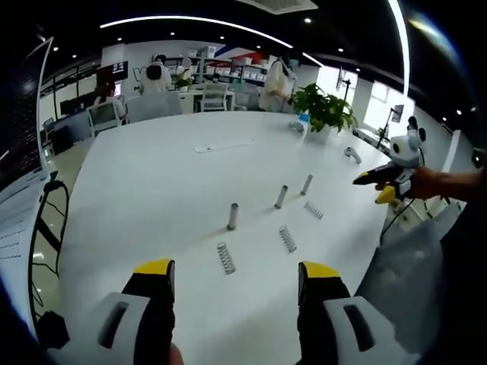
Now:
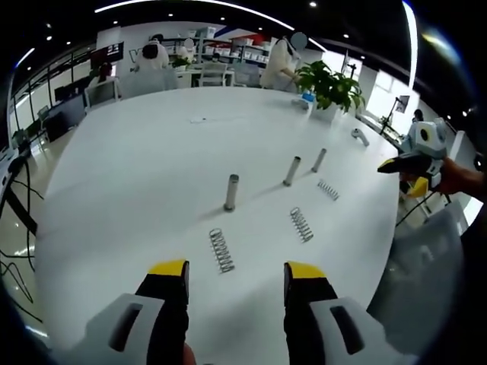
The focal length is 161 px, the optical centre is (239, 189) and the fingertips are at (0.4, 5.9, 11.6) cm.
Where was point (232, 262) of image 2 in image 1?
[235, 266]
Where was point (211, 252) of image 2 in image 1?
[218, 259]
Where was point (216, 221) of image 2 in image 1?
[220, 238]
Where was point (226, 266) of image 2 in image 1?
[230, 269]
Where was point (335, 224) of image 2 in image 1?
[317, 238]
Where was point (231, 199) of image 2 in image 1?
[233, 221]
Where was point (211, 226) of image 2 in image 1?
[217, 241]
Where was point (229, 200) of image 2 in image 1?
[231, 222]
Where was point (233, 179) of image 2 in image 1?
[234, 207]
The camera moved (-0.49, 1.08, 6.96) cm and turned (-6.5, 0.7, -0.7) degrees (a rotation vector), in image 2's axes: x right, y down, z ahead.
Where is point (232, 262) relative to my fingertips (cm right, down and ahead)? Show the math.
In image 1: (235, 266)
Lens distortion: too large to triangulate
Depth by eye ≈ 17.3 cm
Right of the camera ≈ -0.8 cm
Down from the camera ≈ 8.5 cm
From the fingertips = (right, down, depth) - fingertips = (-0.8, 8.5, 17.3) - (0.4, 5.9, 11.6) = (-1.2, 2.6, 5.7) cm
Would closing now pinch that exact spot? no
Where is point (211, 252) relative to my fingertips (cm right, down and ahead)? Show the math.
In image 1: (218, 259)
Lens distortion: too large to triangulate
Depth by eye ≈ 17.9 cm
Right of the camera ≈ -3.3 cm
Down from the camera ≈ 7.4 cm
From the fingertips = (right, down, depth) - fingertips = (-3.3, 7.4, 17.9) - (0.4, 5.9, 11.6) = (-3.7, 1.5, 6.3) cm
Would closing now pinch that exact spot? no
